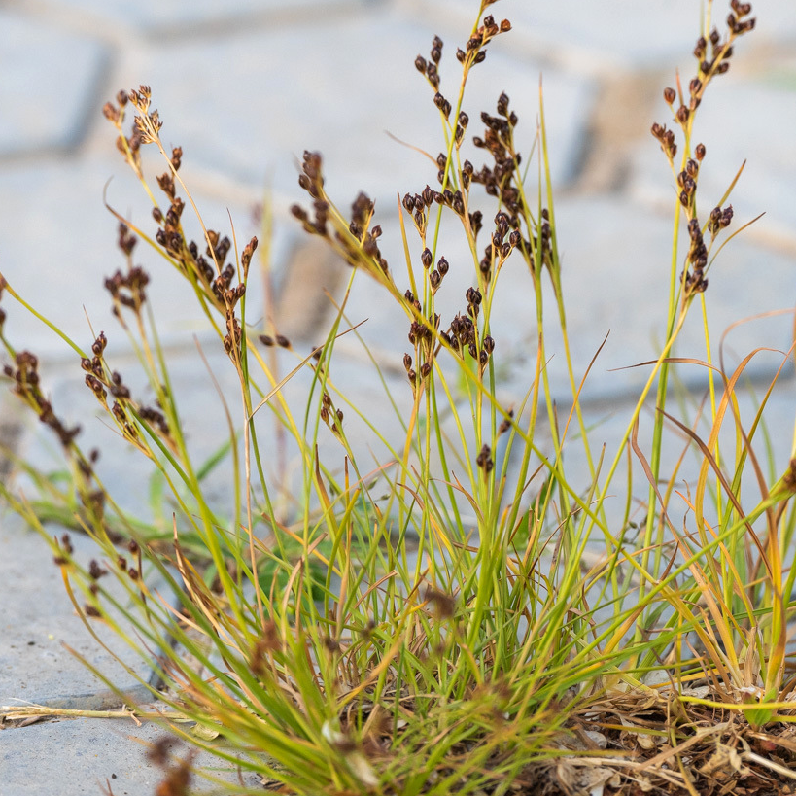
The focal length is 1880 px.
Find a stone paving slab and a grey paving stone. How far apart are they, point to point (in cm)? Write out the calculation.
Stone paving slab: pixel (342, 104), depth ≈ 96.0 cm
Grey paving stone: pixel (602, 298), depth ≈ 84.2 cm
Difference across the image ≈ 15.9 cm
Depth difference = 96.0 - 84.2 = 11.8 cm
Straight-line distance = sqrt(difference across the image^2 + depth difference^2) = sqrt(15.9^2 + 11.8^2) = 19.8 cm
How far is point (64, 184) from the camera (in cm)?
89.2
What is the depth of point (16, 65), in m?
0.97
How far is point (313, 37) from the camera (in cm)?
101.0
